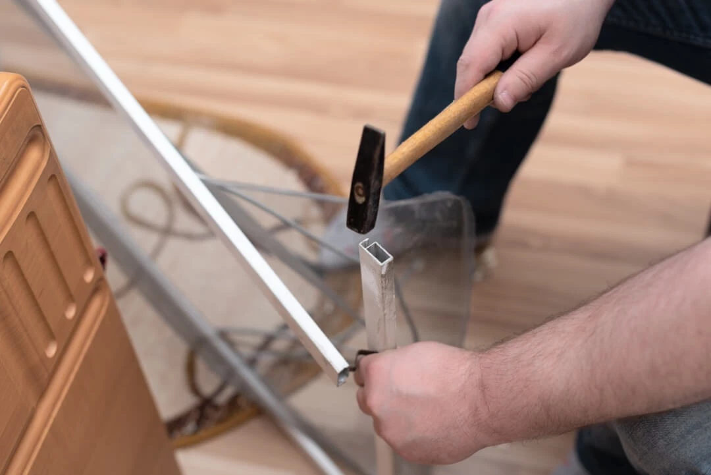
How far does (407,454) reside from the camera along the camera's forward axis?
571 mm

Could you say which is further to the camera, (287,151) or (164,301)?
(287,151)

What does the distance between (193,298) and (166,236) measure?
0.38 feet

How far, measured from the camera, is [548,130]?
1.29m

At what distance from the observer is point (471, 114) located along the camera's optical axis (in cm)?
54

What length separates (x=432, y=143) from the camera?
1.62ft

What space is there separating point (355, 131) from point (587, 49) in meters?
0.69

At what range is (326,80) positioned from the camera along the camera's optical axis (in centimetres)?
141

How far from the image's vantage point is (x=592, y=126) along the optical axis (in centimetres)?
129

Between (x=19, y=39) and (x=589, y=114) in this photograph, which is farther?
(x=589, y=114)

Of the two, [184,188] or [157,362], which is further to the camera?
[157,362]

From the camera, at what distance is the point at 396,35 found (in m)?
1.48

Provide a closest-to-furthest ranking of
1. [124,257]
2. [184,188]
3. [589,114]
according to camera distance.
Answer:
[184,188]
[124,257]
[589,114]

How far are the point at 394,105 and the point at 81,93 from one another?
67 cm

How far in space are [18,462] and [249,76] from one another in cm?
104

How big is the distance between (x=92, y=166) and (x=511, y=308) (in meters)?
0.59

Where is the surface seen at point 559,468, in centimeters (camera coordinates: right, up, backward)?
(23, -26, -85)

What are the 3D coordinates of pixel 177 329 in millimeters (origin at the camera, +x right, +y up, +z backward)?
(-240, -123, -999)

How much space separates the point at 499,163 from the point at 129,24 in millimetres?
948

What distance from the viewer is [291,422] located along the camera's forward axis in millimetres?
931

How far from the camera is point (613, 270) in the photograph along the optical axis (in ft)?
3.57

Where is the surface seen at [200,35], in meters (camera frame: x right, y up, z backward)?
(-0.31, 0.41, -1.51)

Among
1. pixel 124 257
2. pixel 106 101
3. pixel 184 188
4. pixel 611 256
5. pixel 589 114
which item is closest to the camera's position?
pixel 184 188
